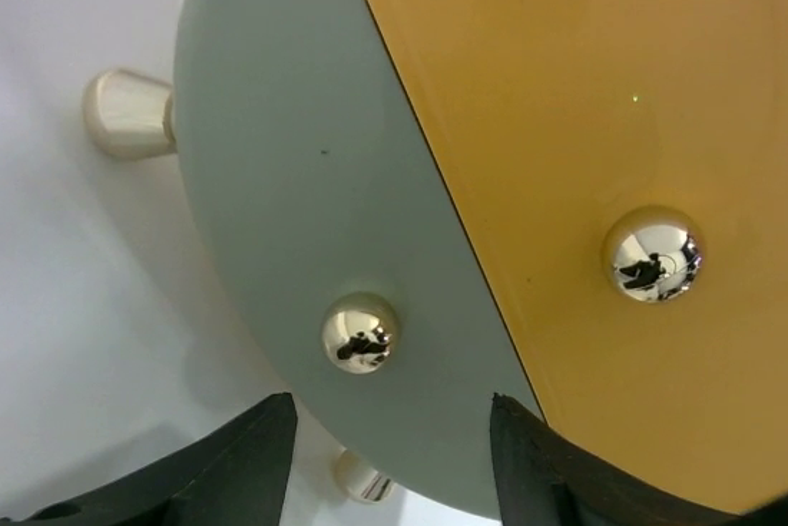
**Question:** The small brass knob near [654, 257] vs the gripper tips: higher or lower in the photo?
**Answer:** In the photo, the small brass knob near [654, 257] appears higher than the gripper tips.

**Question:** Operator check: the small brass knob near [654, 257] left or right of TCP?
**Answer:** Should be right.

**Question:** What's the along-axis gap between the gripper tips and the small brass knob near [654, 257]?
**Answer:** About 1.0 cm, forward only.

